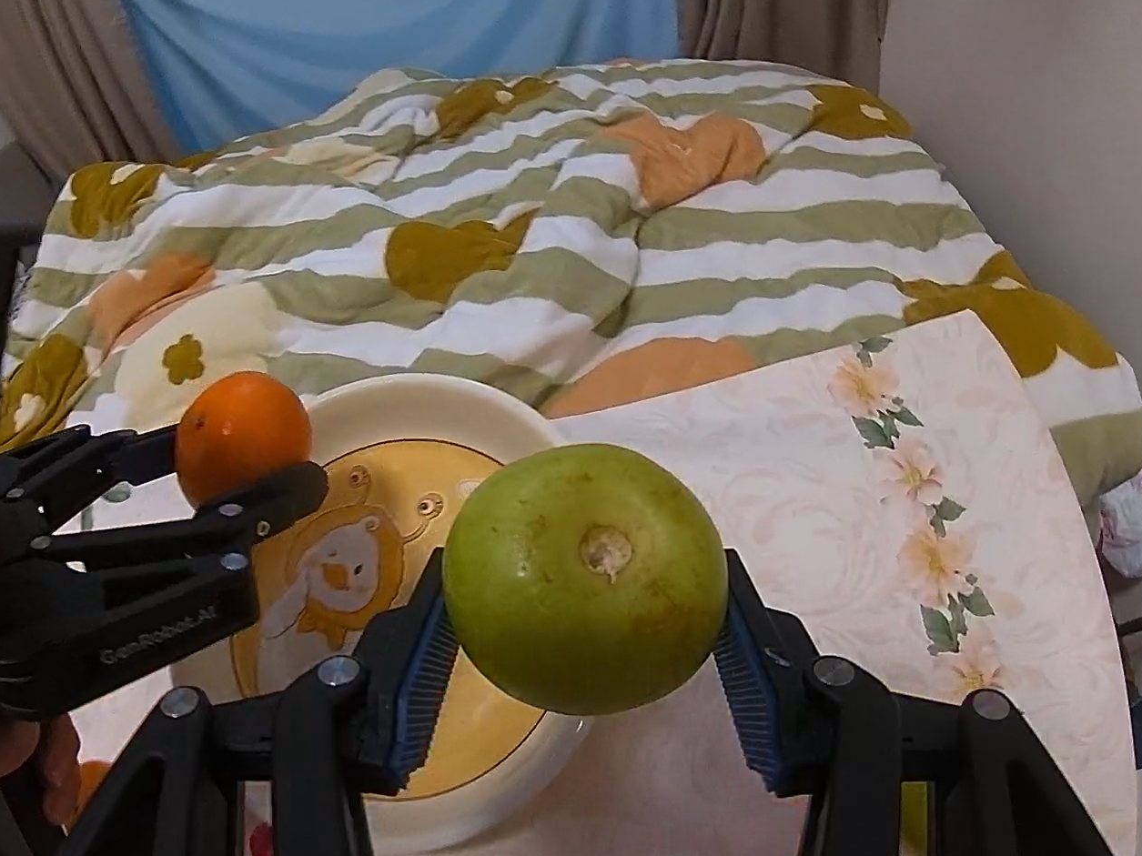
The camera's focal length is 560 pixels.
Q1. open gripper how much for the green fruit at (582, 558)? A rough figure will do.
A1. 0.05 m

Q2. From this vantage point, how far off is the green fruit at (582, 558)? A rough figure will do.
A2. 0.08 m

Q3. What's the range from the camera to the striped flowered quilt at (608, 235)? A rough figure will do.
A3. 0.59 m

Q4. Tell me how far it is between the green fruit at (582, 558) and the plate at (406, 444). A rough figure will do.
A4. 0.19 m

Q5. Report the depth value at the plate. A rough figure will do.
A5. 0.25 m

